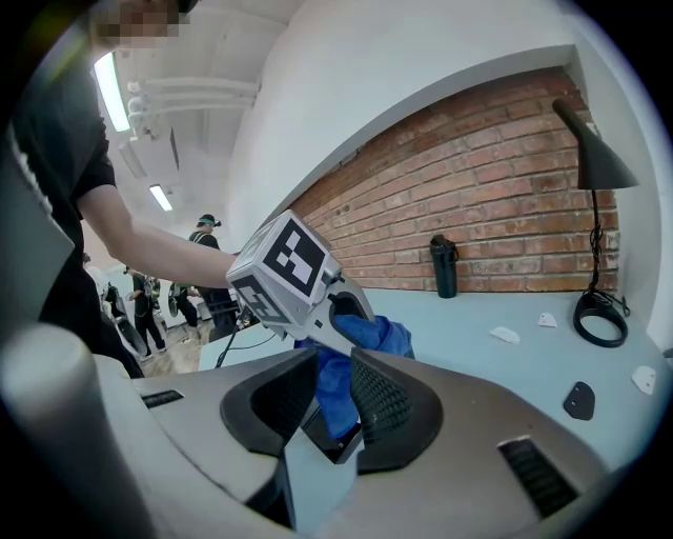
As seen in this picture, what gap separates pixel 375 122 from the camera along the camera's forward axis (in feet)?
1.463

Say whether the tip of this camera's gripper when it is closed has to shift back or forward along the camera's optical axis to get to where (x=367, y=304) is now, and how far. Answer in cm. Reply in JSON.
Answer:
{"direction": "forward", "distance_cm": 12.0}

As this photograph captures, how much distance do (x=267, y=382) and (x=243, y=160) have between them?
239.2 cm

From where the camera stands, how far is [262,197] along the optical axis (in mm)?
1336

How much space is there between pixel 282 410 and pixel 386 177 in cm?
74.1

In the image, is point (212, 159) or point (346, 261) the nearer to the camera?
point (346, 261)

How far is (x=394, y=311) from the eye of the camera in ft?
1.698

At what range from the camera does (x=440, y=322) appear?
0.372m

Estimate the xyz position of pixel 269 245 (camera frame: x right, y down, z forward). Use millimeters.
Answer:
(-50, -16, 111)

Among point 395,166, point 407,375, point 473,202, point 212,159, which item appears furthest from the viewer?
point 212,159

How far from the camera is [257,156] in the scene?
49.76 inches

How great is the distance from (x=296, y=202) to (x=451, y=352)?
1.252m

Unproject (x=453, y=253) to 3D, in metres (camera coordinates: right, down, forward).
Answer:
(0.367, -0.047, 0.438)

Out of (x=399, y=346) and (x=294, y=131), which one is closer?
(x=399, y=346)

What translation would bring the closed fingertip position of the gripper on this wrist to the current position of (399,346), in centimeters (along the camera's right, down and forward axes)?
(8.6, 4.8, 7.8)

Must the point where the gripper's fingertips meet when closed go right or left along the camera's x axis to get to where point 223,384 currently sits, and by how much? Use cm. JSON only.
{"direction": "left", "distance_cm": 4.3}

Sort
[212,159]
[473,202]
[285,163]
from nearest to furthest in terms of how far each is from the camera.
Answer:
[473,202] → [285,163] → [212,159]

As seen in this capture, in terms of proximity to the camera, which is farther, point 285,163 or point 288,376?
point 285,163

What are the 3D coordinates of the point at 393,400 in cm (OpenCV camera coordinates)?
(2.7, 6.3, 6.1)

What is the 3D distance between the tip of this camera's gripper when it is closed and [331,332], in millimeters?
67

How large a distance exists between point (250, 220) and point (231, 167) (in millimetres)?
1394

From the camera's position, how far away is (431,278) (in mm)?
571

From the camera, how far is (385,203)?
2.101ft

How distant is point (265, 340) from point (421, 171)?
830 millimetres

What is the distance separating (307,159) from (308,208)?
0.358 metres

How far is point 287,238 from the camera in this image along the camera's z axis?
4.93 inches

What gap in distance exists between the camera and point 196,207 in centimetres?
272.6
